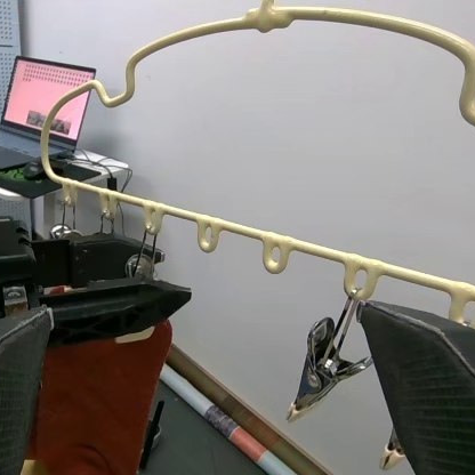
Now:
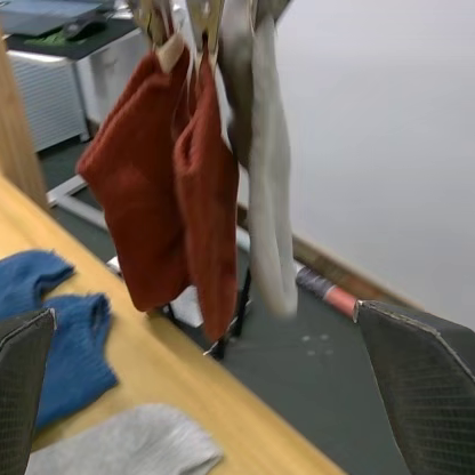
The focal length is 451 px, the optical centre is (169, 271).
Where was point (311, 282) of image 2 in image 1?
[218, 420]
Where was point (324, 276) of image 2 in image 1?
[231, 416]
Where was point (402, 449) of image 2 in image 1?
on the gripper
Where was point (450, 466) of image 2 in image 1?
on the gripper
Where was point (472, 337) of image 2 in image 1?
on the gripper
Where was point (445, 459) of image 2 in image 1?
on the gripper
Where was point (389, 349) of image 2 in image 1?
on the gripper
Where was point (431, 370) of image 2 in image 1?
on the gripper
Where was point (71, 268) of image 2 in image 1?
out of view
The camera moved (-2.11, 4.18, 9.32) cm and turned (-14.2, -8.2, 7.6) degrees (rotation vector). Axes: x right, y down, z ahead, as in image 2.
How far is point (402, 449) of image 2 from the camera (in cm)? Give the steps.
In image 1: it moves with the camera, so can't triangulate
Estimated depth ≈ 8.6 cm
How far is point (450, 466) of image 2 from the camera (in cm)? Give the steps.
In image 1: it moves with the camera, so can't triangulate
Estimated depth ≈ 7.1 cm
